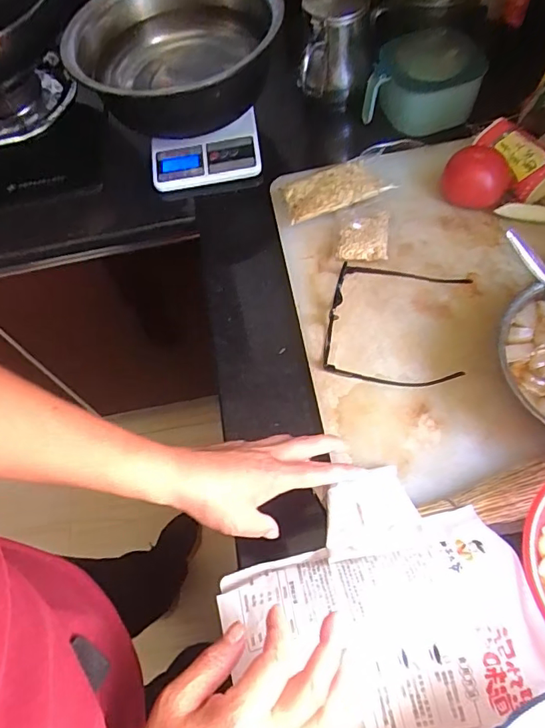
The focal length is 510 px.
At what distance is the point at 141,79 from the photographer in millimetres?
706

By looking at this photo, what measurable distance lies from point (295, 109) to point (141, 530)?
1.073m

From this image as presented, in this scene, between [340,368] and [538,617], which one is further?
[340,368]

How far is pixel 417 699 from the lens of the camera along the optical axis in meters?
0.358

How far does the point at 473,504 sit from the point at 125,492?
11.40 inches

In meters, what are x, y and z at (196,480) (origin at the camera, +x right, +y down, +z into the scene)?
(-0.056, 0.086, 0.374)

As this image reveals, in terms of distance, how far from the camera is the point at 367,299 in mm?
586

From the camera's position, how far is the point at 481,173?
589 mm

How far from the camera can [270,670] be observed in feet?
0.957

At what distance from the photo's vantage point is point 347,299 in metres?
0.586

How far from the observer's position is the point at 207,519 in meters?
0.381

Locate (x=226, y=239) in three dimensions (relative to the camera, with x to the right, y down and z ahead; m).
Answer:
(-0.074, -0.199, 0.807)

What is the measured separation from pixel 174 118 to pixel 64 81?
0.374 meters

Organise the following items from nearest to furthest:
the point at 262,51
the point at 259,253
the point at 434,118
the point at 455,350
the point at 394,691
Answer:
the point at 394,691 < the point at 455,350 < the point at 262,51 < the point at 434,118 < the point at 259,253

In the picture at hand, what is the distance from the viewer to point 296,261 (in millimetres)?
620

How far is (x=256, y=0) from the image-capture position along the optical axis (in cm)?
66.1

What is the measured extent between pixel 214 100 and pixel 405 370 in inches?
16.03

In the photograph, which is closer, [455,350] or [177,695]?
[177,695]

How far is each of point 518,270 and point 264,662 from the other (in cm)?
48.6

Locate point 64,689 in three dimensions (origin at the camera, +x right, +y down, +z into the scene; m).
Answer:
(-0.104, 0.163, 0.254)

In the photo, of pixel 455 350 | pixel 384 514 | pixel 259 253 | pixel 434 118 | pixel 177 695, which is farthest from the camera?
pixel 259 253

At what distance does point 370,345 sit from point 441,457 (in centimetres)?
14.0

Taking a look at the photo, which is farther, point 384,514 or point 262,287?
point 262,287
